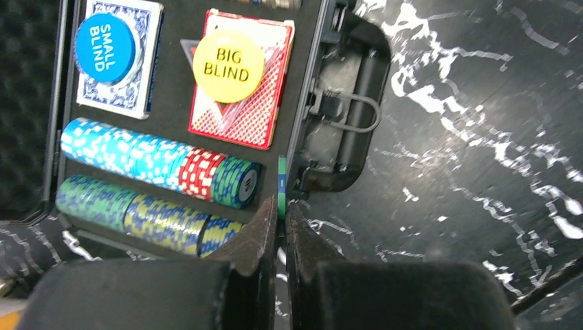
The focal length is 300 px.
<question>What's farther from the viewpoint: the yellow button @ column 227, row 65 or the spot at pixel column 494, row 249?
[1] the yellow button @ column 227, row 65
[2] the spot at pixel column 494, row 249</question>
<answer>2</answer>
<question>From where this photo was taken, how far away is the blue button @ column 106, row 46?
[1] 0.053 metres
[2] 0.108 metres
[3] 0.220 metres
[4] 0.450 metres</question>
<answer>3</answer>
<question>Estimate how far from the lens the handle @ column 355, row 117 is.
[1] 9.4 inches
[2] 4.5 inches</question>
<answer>1</answer>
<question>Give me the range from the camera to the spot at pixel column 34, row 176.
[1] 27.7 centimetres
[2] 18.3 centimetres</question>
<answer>1</answer>
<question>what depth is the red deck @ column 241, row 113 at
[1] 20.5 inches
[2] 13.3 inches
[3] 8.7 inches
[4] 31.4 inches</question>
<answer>3</answer>
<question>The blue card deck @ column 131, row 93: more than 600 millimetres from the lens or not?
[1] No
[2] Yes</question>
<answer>1</answer>
